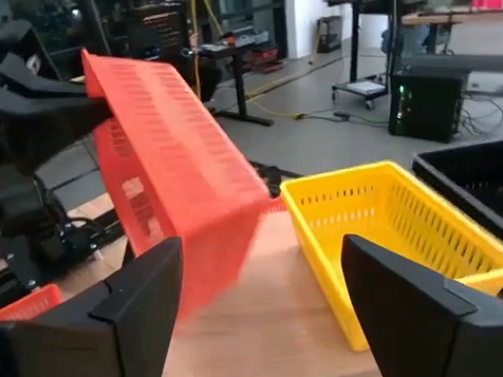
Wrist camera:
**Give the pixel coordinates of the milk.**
I don't see any milk in this image.

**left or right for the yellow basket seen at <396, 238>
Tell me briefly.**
Easy: right.

